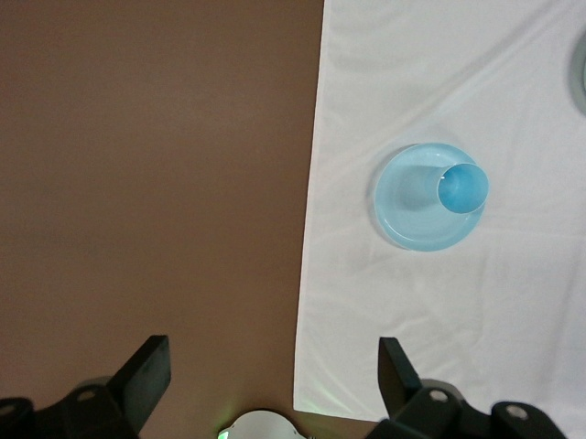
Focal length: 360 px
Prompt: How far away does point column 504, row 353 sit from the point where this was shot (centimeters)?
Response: About 66.0 cm

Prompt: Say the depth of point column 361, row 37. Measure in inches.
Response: About 22.1 in

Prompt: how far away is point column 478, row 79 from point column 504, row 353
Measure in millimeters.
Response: About 496 mm

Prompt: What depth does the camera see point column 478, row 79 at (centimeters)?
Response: About 56.5 cm

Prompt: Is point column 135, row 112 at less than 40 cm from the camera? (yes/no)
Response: No

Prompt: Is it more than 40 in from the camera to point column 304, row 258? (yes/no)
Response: No

